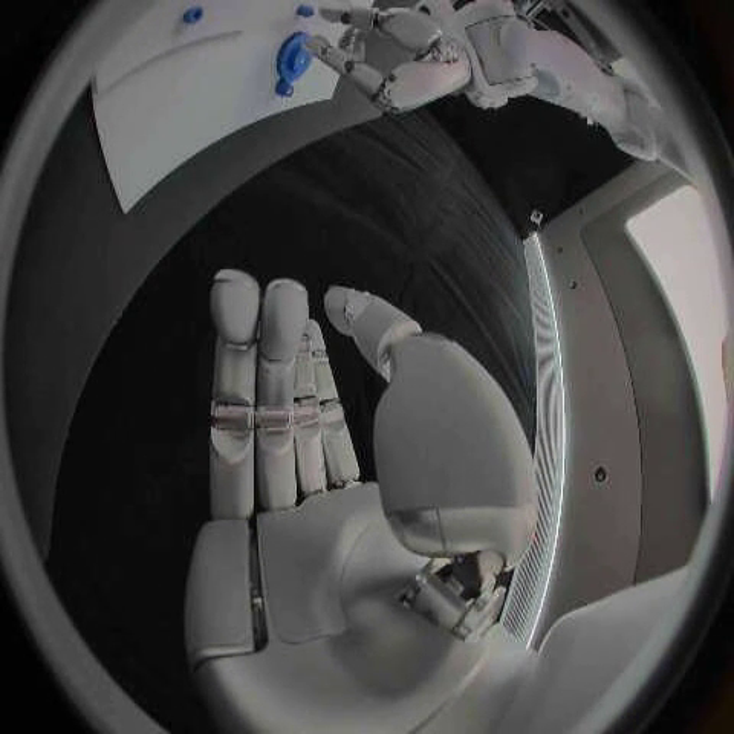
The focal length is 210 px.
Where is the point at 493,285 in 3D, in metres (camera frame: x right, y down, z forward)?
(0.984, -0.481, 1.291)

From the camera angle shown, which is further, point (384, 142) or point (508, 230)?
point (508, 230)

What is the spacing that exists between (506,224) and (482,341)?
1.92 metres

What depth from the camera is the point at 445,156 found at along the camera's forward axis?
146.2 centimetres

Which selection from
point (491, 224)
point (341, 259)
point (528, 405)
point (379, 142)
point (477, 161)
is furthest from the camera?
point (477, 161)

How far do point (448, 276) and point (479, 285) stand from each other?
34.6 centimetres

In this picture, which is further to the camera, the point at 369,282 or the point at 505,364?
the point at 505,364

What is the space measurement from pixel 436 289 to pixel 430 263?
119mm

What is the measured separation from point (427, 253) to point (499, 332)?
2.310ft

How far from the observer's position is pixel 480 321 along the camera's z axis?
3.583 feet

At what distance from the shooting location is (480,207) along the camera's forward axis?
1554mm

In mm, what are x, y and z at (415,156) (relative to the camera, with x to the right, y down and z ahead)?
(395, -1215, 1158)

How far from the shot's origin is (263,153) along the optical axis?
0.25m

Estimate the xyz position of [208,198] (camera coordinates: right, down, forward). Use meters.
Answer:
(-0.220, -0.195, 0.208)

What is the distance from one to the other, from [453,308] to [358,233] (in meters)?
0.57

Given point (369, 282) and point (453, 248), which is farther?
point (453, 248)

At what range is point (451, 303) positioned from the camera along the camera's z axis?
3.205 feet

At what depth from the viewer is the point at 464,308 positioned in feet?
3.37

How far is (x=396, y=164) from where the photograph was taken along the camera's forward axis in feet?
3.32

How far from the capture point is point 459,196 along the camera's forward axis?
135.0 cm

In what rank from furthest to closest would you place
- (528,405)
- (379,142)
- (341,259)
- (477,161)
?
1. (477,161)
2. (528,405)
3. (379,142)
4. (341,259)

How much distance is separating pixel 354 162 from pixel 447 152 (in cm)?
146.7

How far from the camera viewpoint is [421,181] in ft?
3.61
